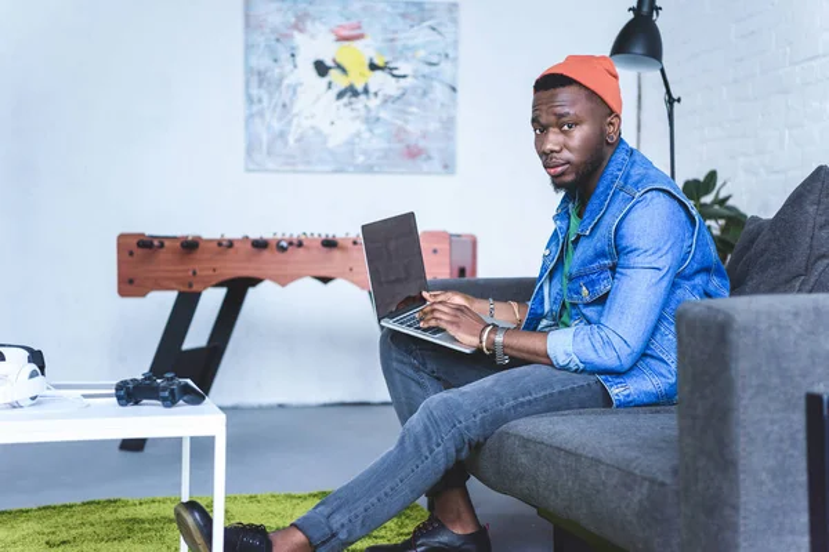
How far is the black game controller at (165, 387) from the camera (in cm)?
159.8
